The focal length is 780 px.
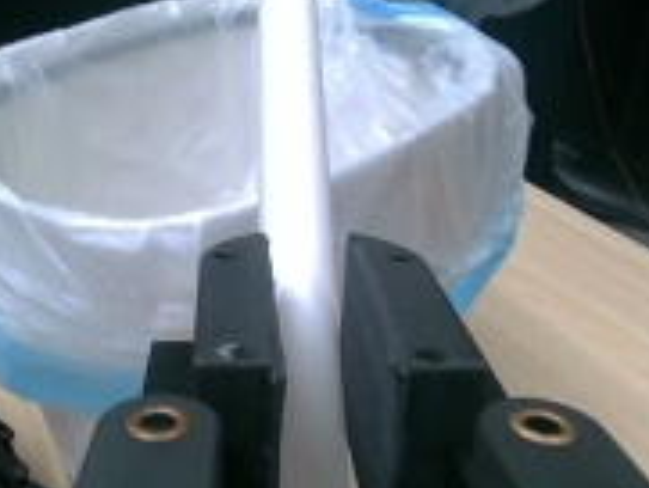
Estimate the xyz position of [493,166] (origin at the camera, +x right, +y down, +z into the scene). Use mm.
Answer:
(61, -28, 296)

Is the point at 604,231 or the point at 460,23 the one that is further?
the point at 604,231

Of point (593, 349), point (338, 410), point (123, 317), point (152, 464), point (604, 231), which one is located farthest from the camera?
point (604, 231)

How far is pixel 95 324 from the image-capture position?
230 millimetres

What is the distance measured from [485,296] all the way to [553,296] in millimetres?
46

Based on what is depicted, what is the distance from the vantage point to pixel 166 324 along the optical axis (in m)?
0.23

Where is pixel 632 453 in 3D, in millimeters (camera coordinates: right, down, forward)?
(168, 116, 455)

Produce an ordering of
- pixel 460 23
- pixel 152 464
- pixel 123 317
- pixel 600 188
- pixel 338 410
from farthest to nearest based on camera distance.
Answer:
pixel 600 188 > pixel 460 23 > pixel 123 317 > pixel 338 410 > pixel 152 464

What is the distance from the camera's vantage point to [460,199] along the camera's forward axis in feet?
0.94

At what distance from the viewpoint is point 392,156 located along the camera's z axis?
0.25 metres

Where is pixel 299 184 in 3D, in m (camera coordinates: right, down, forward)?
(-0.003, -0.008, 0.100)

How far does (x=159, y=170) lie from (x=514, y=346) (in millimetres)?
266

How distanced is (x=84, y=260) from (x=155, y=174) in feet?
0.58

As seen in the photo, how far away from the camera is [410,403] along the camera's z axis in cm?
7.0

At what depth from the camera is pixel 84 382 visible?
24.5cm

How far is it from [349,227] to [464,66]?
0.10m

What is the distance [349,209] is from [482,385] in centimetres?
17.7

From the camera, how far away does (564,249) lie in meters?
0.61

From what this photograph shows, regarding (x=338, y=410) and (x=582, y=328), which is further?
(x=582, y=328)

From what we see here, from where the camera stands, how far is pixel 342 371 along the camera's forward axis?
0.09 metres

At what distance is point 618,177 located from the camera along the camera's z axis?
177.2 centimetres

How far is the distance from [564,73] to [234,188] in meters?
1.42
